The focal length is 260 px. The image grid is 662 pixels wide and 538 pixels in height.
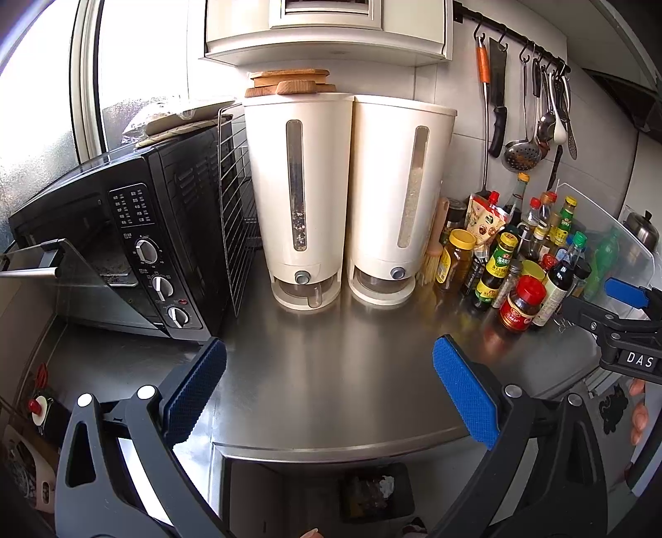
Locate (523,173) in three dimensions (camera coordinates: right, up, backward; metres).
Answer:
(0.460, 0.223, -0.450)

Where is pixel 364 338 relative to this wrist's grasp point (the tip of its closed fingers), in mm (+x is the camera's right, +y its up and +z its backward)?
(62, -98, -327)

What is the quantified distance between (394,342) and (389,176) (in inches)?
11.42

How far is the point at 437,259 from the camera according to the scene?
20.99 inches

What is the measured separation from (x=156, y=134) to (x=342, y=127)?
28.6 centimetres

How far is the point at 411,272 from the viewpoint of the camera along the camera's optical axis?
1.559 feet

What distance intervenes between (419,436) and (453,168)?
550 millimetres

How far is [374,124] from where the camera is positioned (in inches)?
12.61

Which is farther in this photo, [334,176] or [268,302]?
[268,302]

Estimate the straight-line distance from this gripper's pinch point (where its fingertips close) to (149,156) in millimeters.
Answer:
276

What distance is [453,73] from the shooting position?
1.230 feet

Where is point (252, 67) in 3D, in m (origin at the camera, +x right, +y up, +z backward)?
(-0.188, 0.478, -0.453)

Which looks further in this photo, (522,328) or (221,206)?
(522,328)

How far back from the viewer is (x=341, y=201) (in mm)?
411

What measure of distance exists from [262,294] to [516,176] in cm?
71.3

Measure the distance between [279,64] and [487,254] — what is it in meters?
0.653

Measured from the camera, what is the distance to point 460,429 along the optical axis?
30.3 cm

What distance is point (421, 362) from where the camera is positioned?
0.412 meters

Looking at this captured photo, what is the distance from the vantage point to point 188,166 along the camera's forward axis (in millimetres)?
312

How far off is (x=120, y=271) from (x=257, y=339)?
0.314 meters

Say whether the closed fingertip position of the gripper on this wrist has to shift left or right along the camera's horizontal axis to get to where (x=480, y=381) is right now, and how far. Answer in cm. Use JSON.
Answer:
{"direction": "right", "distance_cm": 5.3}

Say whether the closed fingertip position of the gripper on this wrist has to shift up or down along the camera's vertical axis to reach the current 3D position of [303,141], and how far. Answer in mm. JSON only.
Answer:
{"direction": "up", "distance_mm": 197}

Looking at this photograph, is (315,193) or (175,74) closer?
(315,193)

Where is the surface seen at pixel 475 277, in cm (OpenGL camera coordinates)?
(32.4, -2.5, -50.6)

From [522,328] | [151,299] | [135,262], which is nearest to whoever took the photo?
[135,262]

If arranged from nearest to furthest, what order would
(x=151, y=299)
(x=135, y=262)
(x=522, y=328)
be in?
(x=135, y=262) → (x=151, y=299) → (x=522, y=328)

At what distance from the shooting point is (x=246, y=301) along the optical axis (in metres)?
0.526
